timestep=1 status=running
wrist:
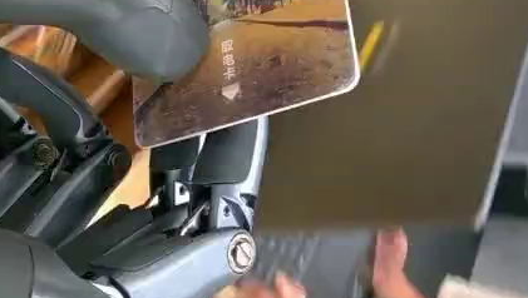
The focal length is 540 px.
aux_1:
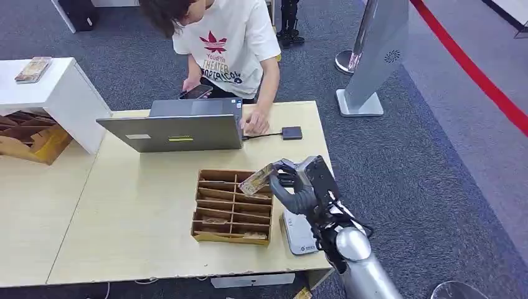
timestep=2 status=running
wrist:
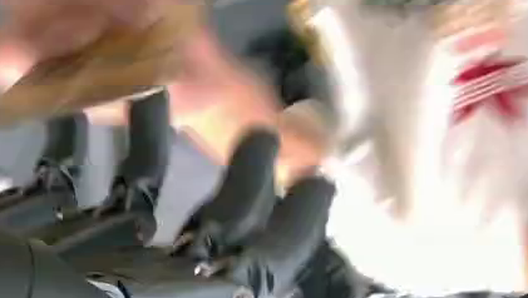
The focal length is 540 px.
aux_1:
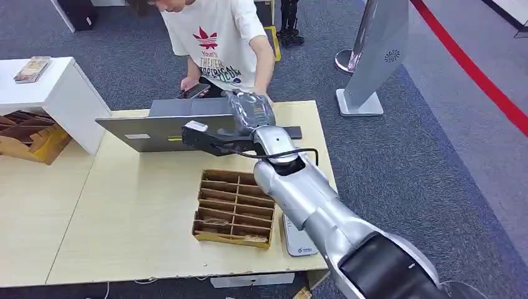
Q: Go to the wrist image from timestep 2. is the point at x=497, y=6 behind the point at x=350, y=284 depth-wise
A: No.
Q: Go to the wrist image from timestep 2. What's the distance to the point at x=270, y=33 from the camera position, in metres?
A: 2.159 m from the camera.
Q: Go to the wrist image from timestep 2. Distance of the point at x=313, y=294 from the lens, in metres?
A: Roughly 1.899 m from the viewpoint.
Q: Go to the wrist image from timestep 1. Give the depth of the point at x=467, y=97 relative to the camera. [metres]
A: Close to 0.344 m.
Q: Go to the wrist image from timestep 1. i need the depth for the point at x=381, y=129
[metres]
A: Roughly 0.382 m from the viewpoint.
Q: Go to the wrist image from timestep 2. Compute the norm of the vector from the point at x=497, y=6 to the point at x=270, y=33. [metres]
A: The distance is about 1.427 m.
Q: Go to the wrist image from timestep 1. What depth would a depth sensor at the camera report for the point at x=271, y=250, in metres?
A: Looks like 0.566 m.
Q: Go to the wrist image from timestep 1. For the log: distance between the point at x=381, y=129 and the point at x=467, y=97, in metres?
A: 0.060 m
